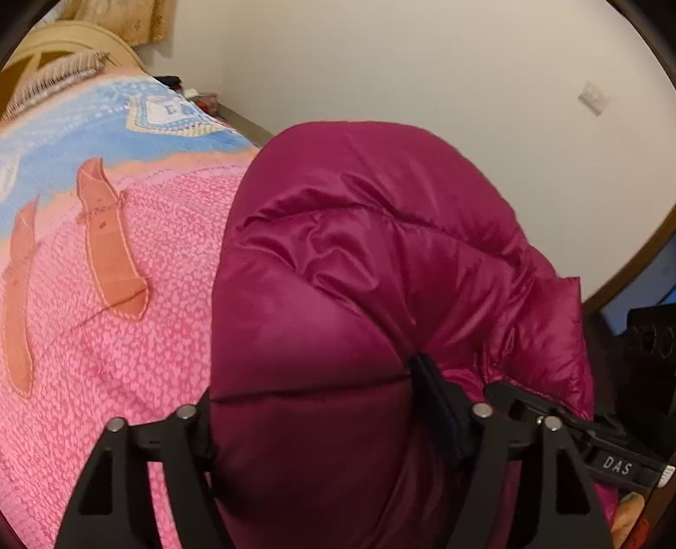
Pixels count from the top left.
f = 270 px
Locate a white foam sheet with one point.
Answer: I can't see the white foam sheet here.
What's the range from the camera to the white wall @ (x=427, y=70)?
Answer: Depth: 72.3 centimetres.
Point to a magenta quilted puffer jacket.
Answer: (x=362, y=261)
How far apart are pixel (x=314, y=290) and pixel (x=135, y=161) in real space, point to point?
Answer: I'd say 32.9 centimetres.
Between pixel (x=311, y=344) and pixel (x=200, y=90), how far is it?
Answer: Around 218.8 centimetres.
